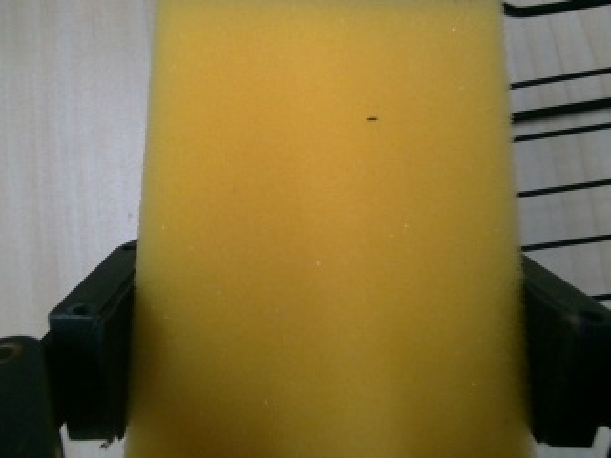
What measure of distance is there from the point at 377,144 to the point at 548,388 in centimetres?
4.6

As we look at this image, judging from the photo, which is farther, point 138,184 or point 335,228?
point 138,184

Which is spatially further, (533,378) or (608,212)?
(608,212)

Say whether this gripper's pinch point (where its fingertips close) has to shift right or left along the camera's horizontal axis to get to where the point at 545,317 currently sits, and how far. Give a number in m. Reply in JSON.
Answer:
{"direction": "right", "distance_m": 0.038}

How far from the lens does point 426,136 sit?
6.5 centimetres

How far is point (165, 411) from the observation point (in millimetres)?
64

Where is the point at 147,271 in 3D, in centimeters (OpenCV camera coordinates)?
(-2.5, 0.7, 6.5)

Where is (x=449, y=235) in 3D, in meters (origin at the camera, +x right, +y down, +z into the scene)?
(0.021, 0.001, 0.064)

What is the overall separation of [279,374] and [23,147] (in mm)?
176

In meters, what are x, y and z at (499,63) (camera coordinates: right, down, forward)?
(0.032, -0.027, 0.071)

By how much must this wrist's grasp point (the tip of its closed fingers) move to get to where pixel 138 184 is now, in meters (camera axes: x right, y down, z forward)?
(-0.071, -0.026, 0.059)

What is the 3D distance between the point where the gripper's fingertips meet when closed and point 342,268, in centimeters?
5.1

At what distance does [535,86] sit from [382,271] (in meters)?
0.155

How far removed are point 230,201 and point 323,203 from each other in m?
0.014

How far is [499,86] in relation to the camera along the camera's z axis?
0.230 ft

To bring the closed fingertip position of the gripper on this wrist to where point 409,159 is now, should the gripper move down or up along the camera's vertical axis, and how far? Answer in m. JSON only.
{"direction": "up", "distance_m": 0.017}

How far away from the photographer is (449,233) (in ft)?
0.211

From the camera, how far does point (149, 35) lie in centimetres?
18.0

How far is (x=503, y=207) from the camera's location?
0.069 m

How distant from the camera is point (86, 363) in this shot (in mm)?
59

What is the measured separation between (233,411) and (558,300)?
0.053m

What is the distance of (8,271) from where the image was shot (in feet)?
0.550

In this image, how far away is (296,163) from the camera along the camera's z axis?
0.206 feet
